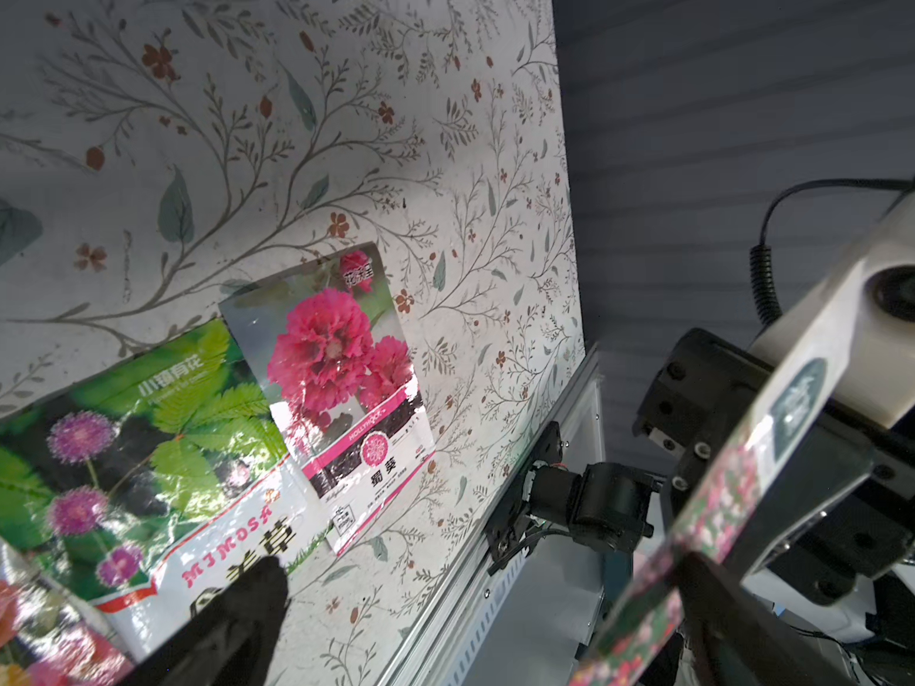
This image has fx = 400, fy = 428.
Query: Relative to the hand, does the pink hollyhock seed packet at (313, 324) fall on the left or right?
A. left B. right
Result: A
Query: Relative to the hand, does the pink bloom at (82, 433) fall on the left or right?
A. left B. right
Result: A
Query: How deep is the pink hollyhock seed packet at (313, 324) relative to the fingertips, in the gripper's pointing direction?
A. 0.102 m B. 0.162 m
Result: B
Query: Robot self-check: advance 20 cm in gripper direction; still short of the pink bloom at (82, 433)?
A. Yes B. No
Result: B
